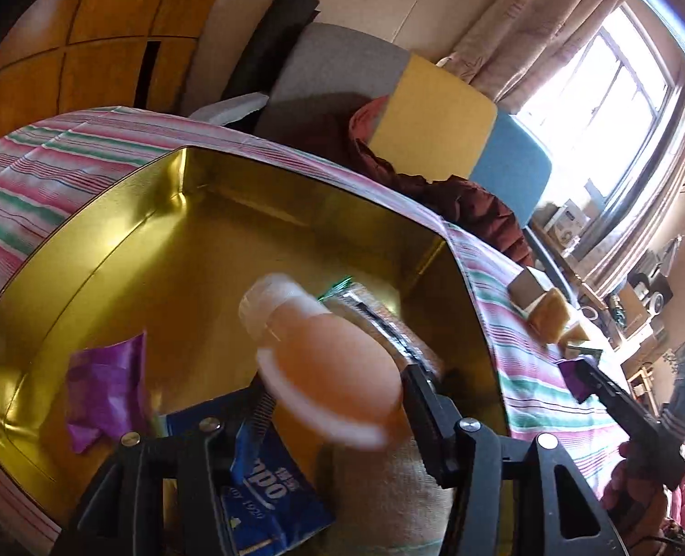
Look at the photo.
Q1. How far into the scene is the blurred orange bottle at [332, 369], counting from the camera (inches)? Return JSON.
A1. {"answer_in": 3.7}

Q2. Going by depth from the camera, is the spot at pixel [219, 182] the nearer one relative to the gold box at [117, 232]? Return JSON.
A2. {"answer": false}

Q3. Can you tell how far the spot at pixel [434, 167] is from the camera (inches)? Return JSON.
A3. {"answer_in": 35.3}

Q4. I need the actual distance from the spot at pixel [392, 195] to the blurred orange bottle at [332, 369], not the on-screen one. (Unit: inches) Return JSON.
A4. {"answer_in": 14.9}

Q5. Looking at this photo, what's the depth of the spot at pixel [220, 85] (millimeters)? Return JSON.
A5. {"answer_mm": 932}

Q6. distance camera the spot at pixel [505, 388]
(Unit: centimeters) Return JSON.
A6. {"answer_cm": 22.8}

